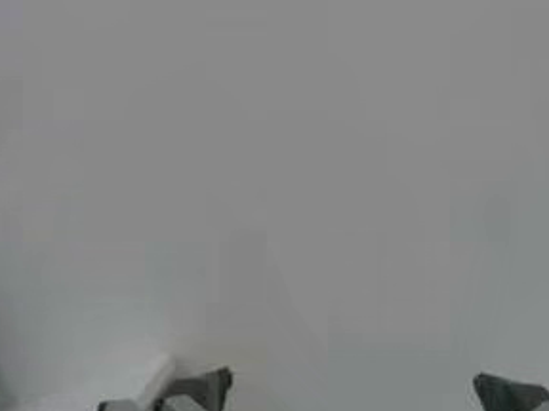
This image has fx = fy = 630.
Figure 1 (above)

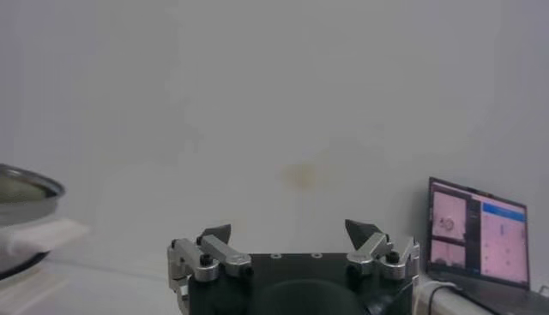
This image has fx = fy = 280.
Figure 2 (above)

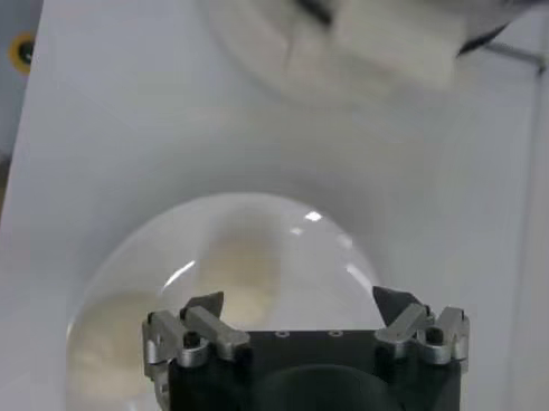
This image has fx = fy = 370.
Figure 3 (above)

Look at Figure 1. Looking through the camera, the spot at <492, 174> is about 0.649 m away.
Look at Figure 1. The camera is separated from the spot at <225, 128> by 0.692 m.
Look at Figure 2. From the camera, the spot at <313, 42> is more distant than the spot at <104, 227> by 0.111 m.
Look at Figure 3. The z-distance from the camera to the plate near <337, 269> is 0.398 m.
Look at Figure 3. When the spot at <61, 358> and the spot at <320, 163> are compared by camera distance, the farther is the spot at <320, 163>.
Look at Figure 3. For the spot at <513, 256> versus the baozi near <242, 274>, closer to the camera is the baozi near <242, 274>.
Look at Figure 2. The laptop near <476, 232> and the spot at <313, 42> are 0.712 m apart.
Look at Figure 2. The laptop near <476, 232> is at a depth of 0.803 m.
